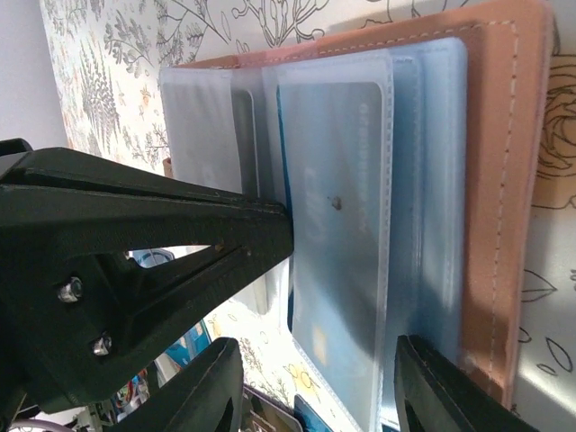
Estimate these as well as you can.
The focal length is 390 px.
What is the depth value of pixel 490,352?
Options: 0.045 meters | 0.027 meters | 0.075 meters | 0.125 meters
0.075 meters
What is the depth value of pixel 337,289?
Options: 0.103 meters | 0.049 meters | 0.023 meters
0.103 meters
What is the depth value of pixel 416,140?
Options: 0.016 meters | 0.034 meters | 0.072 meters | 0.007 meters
0.072 meters
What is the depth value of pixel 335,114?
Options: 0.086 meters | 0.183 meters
0.086 meters
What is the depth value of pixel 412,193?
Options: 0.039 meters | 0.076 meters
0.076 meters
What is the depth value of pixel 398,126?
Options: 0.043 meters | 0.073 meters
0.073 meters
